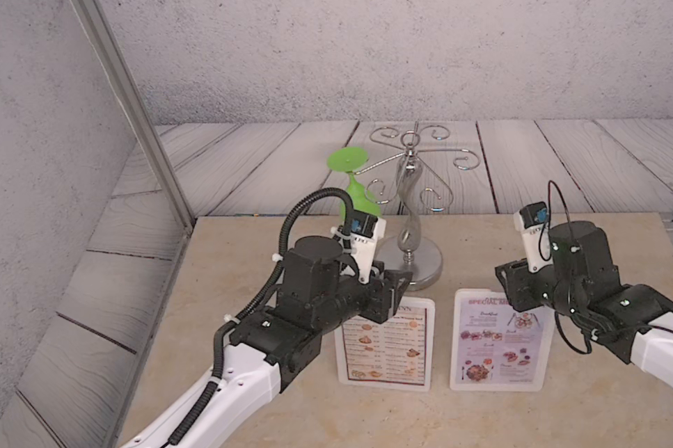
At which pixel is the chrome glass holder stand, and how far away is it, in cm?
(416, 257), 113.5 cm
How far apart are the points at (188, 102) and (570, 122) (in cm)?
77.4
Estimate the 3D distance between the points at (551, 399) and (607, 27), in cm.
67.3
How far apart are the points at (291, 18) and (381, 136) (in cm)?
25.6
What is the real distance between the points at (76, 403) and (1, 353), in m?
0.20
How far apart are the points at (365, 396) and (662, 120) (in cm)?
81.6
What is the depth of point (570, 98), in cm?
104.5
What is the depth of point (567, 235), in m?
0.62
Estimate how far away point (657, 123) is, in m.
1.09
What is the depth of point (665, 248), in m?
1.19
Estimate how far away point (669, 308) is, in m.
0.57
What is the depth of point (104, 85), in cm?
95.8
